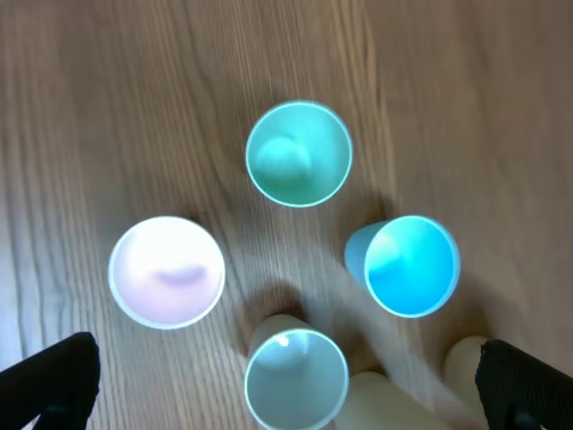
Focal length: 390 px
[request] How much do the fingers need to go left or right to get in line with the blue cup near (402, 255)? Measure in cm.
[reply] right 10.3 centimeters
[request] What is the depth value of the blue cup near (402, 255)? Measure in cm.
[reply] 36.0 centimeters
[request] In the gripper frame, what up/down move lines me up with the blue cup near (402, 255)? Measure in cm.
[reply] down 11.8 centimeters
